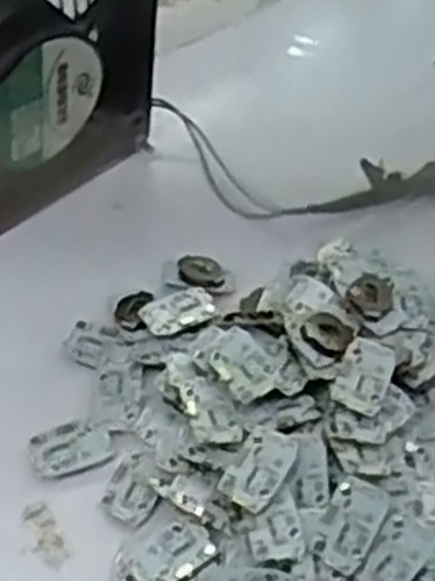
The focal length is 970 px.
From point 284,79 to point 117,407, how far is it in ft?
0.796

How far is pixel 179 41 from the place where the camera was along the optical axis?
1.702 feet

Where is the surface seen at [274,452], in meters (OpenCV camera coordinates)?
(0.020, 0.056, 0.338)

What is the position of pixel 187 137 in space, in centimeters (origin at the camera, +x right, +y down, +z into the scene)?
(-1.4, -7.1, 45.2)

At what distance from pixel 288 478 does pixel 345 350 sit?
0.179 ft

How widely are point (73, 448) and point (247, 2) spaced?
0.936 ft

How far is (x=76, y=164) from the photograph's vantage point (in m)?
0.423

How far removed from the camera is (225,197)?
1.443 feet

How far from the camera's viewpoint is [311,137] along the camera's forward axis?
54.0cm

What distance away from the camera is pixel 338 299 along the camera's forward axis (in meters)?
0.381

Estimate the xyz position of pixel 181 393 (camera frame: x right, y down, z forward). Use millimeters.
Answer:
(-13, 38, 357)

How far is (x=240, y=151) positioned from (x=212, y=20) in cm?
7.3

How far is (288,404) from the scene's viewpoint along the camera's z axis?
0.356 meters

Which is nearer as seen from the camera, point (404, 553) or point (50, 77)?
point (404, 553)

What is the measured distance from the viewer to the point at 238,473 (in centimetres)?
33.5

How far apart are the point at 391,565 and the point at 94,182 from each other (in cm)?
20.7

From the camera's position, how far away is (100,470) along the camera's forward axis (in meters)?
0.355

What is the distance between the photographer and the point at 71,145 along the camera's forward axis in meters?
0.413

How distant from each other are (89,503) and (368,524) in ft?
0.322
